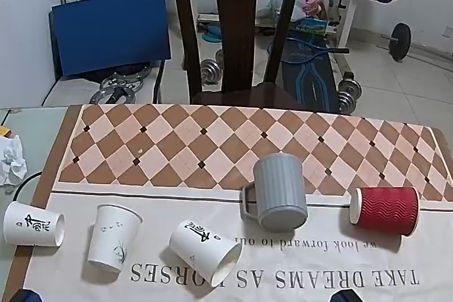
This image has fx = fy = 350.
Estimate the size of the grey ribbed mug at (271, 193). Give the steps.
Actual size ≈ 11.8 cm
Edges: (267, 155), (276, 231)
Size in pixels = √((276 - 267)² + (231 - 155)²) = 77 px
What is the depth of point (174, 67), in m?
1.63
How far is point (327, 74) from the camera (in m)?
1.66
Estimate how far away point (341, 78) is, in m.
1.79
